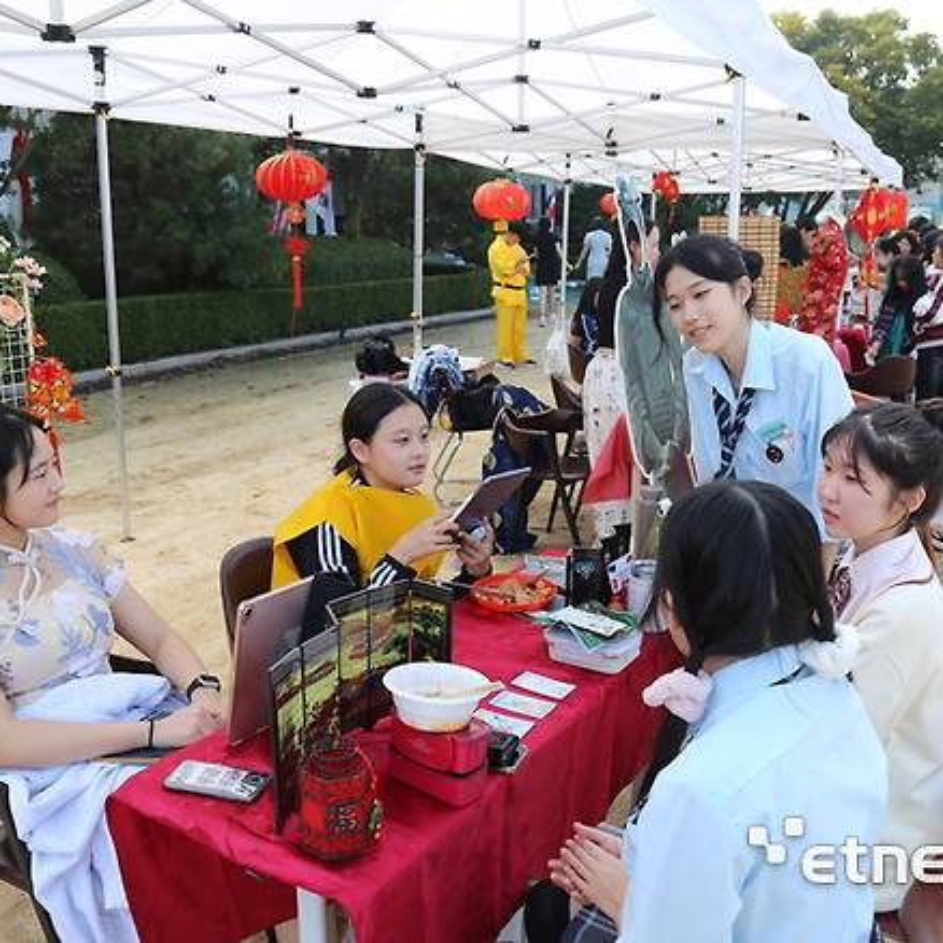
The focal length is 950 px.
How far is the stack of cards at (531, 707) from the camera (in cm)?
183.8
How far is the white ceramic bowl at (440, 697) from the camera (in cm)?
154.3
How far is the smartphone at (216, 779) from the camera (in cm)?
153.7
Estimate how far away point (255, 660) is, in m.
1.613
